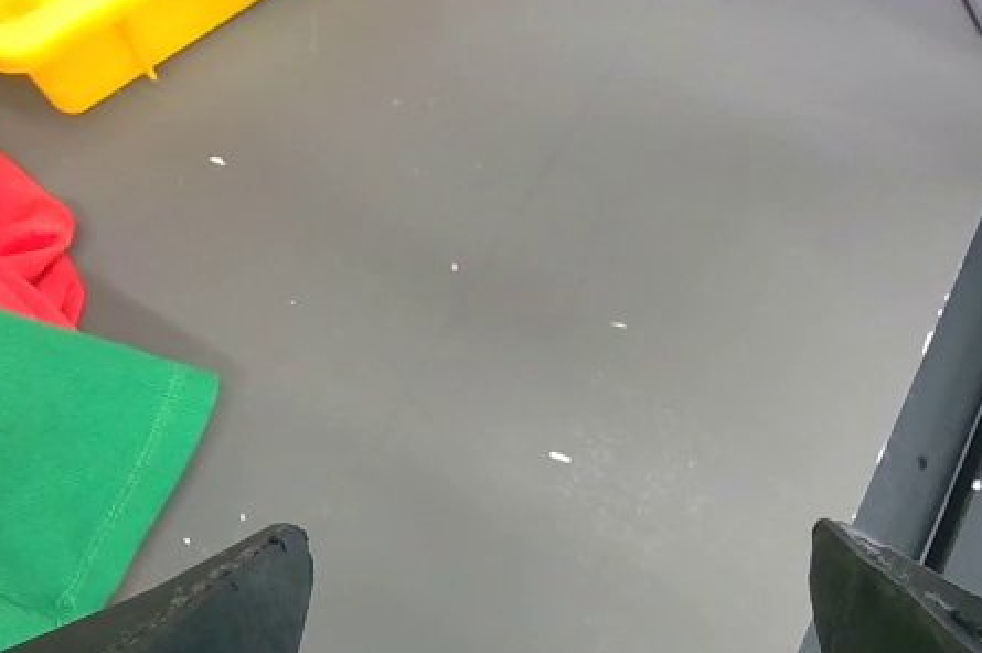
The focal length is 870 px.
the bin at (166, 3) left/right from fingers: Left 5.9 in
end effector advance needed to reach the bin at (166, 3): 10.0 in
